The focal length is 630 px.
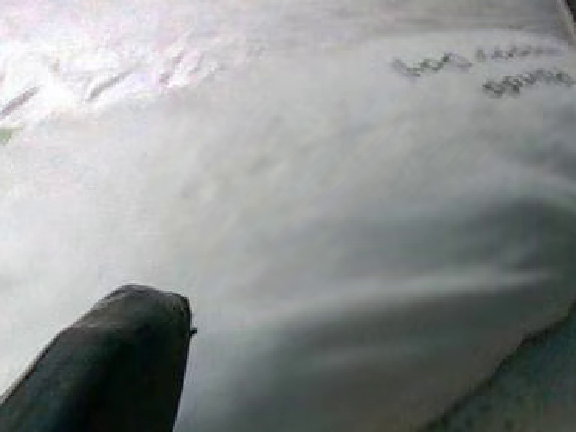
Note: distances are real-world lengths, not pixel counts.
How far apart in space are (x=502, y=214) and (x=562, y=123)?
10.6cm

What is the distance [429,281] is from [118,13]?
2.980ft

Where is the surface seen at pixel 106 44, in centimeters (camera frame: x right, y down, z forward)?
(-25.4, -24.1, 94.3)

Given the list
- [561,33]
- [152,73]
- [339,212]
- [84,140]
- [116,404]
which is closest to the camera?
[116,404]

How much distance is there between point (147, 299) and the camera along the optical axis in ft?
0.31

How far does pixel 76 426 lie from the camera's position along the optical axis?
0.07 meters

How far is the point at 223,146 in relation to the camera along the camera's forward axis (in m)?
0.33

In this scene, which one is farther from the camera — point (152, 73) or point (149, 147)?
point (152, 73)

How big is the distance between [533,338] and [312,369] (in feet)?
0.76

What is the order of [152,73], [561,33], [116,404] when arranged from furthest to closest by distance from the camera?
[561,33] > [152,73] > [116,404]

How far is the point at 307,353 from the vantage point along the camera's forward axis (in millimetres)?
251

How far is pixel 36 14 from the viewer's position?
1.05 meters

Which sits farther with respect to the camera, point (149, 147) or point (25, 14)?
point (25, 14)

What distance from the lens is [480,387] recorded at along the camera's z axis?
38.5 cm

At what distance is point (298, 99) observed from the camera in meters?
0.37

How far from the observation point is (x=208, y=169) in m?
0.31

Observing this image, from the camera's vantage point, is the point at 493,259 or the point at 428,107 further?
the point at 428,107

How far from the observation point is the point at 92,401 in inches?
2.68

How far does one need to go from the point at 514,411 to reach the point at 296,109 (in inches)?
8.79

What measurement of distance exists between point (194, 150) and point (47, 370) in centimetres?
26.0

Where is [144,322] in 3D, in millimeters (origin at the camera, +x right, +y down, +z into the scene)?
(-19, 14, 85)

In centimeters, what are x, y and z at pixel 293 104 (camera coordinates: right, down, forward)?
(0.4, -6.2, 36.5)

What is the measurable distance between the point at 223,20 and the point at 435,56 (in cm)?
67.2
